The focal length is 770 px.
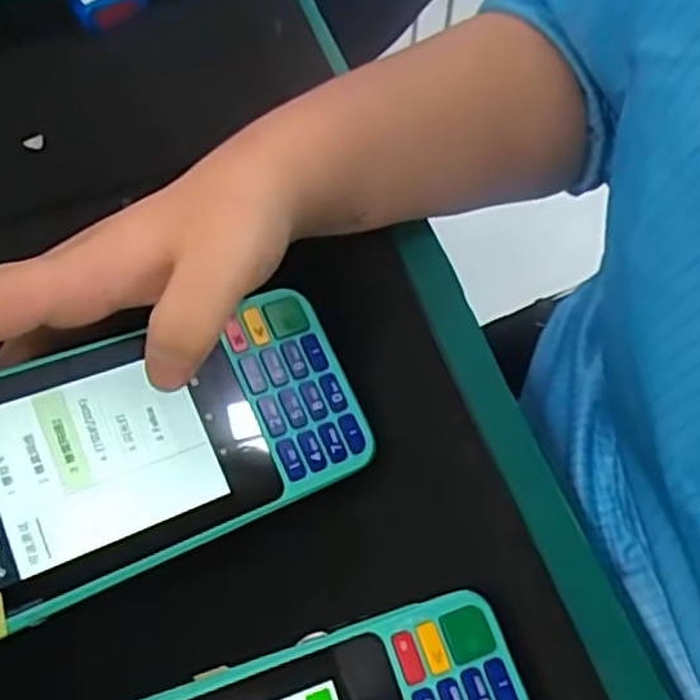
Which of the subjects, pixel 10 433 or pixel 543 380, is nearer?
pixel 10 433

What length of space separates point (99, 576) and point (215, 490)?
4.4cm

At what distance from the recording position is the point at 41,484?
0.750ft

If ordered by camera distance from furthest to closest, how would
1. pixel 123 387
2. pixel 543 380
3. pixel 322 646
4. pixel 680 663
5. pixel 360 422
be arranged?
1. pixel 543 380
2. pixel 680 663
3. pixel 360 422
4. pixel 123 387
5. pixel 322 646

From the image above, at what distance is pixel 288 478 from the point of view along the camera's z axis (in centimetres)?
25.7

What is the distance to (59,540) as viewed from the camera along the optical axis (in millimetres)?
225

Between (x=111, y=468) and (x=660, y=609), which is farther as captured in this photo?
(x=660, y=609)

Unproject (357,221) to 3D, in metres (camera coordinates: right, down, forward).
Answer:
(0.003, -0.052, 0.309)

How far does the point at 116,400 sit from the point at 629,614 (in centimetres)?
21.5

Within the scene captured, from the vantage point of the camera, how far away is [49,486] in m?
0.229

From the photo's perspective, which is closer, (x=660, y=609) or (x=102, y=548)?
(x=102, y=548)

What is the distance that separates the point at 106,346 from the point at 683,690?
244 millimetres

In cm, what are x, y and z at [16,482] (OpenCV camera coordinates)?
(-9.9, 4.0, 22.6)

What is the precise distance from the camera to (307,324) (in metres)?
0.280

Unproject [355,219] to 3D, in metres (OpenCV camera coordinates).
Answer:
(0.002, -0.052, 0.306)

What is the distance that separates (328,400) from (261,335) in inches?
1.29

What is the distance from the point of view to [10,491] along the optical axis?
0.735 feet

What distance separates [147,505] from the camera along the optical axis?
9.43 inches

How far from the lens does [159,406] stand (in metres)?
0.250

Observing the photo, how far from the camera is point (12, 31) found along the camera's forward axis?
0.371m

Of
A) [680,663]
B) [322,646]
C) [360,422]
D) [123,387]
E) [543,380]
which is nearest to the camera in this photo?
[322,646]

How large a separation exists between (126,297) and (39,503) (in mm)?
67

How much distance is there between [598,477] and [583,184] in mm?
137
